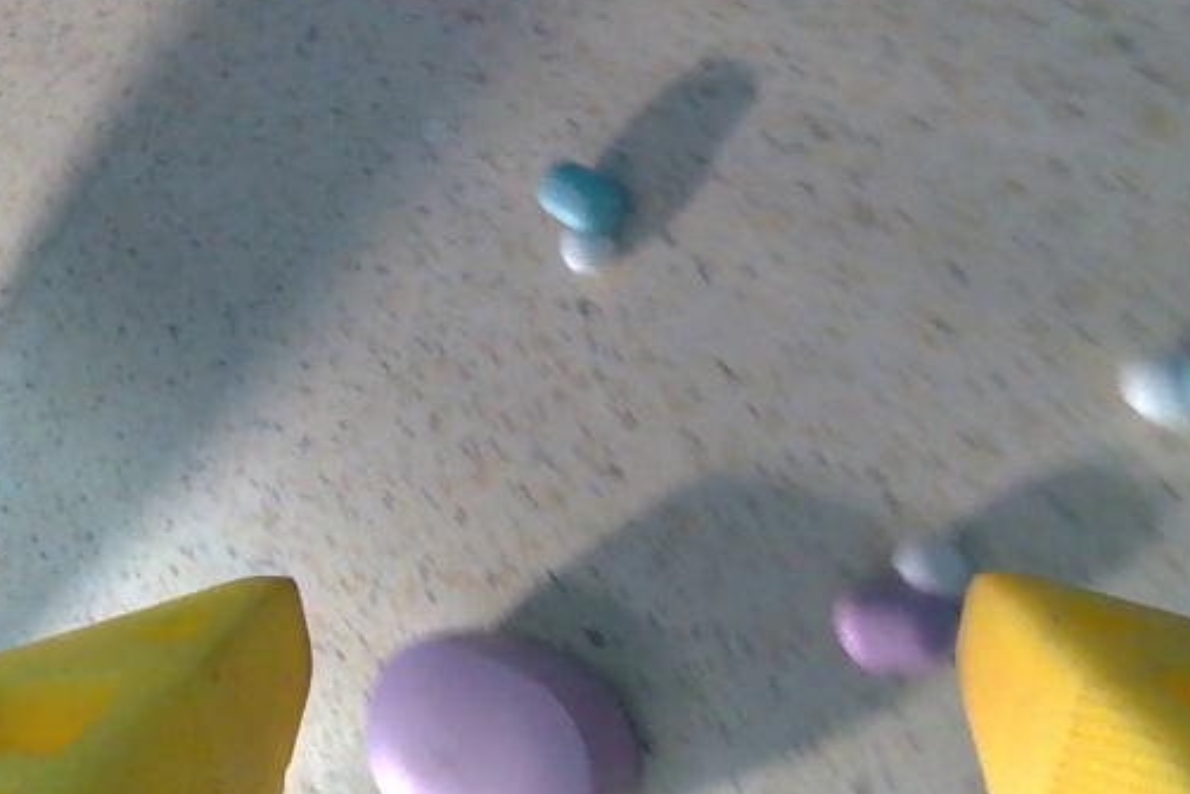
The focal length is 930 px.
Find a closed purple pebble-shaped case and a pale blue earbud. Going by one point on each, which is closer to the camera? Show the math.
Closed purple pebble-shaped case: at (498, 733), depth ≈ 18.3 cm
Pale blue earbud: at (577, 202), depth ≈ 21.1 cm
Depths: 18.3 < 21.1
Closer to the camera: closed purple pebble-shaped case
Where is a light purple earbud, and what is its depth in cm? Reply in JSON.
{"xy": [892, 626], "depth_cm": 16.3}
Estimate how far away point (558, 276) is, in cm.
22.6
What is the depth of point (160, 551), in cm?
28.4
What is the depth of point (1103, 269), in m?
0.17
